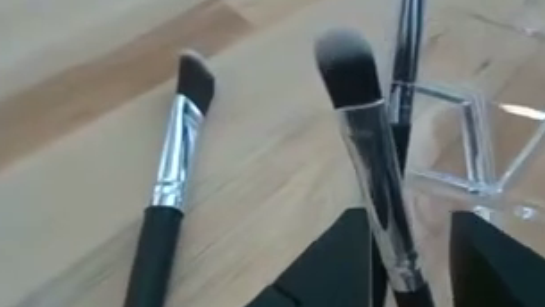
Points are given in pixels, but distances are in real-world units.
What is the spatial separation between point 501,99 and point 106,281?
0.189 metres

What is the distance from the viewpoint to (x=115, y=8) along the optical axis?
10.53 inches

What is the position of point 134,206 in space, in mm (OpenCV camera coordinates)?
(-46, 18, 207)

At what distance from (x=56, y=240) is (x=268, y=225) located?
6.8 cm

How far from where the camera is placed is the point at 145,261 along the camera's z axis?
0.190 metres

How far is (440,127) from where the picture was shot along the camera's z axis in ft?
0.815

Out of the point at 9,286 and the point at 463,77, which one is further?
the point at 463,77

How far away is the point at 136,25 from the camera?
262 mm

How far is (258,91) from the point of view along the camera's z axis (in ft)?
0.812

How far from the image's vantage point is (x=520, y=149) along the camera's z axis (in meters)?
0.247

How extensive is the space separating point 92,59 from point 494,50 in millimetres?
191

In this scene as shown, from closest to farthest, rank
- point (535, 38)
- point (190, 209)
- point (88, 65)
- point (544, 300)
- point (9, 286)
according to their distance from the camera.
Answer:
point (544, 300), point (9, 286), point (190, 209), point (88, 65), point (535, 38)

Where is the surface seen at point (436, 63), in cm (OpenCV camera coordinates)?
(8.1, -4.4, 27.4)

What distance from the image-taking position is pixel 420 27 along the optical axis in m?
0.287

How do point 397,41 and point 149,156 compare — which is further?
point 397,41

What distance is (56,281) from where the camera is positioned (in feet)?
0.621

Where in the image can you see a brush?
(383, 195)

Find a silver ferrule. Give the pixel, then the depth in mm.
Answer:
(168, 190), 207 mm

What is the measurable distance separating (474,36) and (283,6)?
10.1 centimetres
